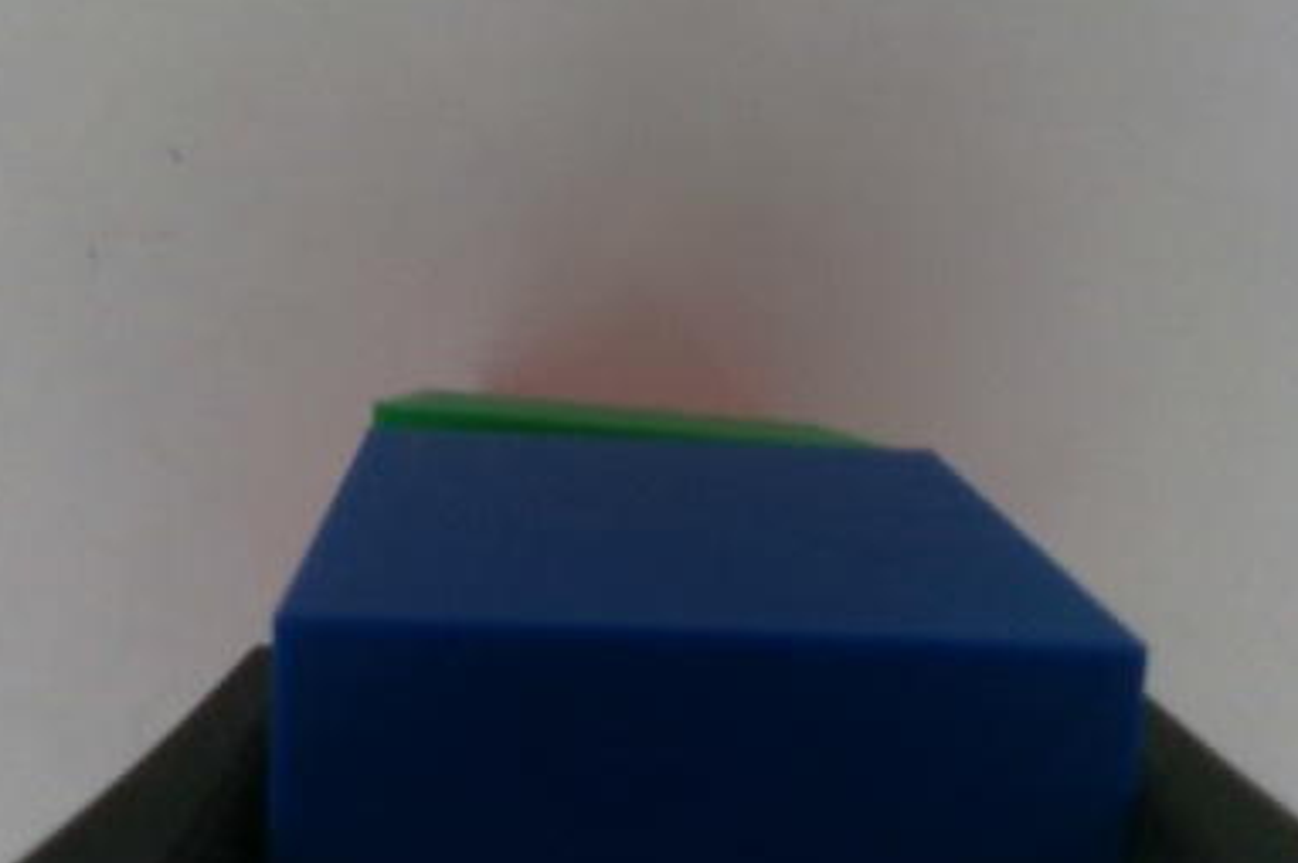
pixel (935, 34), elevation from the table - 0.0 centimeters
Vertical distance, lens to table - 24.0 centimeters
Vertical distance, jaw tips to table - 12.2 centimeters
